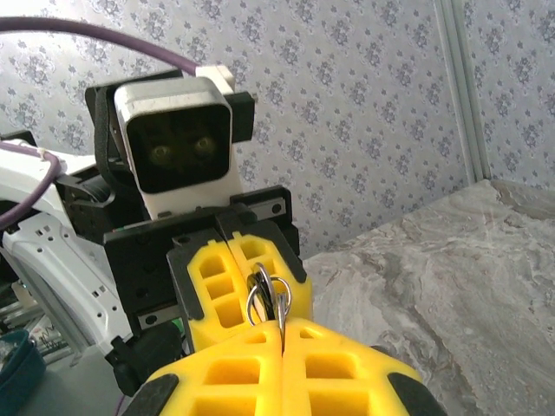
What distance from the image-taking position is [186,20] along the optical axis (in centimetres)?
64.6

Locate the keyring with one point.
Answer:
(264, 275)

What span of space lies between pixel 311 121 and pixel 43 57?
0.526 metres

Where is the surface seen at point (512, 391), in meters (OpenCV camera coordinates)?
(0.241, 0.189, 0.346)

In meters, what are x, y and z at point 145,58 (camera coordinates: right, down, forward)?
(-0.257, -0.289, 0.648)

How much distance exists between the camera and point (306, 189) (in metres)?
0.778

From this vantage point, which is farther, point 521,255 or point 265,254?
point 521,255

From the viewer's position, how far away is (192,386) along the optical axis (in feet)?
0.200

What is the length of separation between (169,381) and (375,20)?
0.814 metres

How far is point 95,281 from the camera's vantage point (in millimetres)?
435

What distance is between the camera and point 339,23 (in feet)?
2.301

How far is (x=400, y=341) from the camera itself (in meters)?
0.456

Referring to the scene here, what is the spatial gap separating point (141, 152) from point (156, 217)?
5.1 centimetres

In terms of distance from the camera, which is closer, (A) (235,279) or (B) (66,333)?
(A) (235,279)

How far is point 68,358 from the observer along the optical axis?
0.730 meters

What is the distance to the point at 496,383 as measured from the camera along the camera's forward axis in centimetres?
35.9

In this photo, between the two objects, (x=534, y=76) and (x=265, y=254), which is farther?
(x=534, y=76)

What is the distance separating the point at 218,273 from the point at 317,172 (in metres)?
0.645
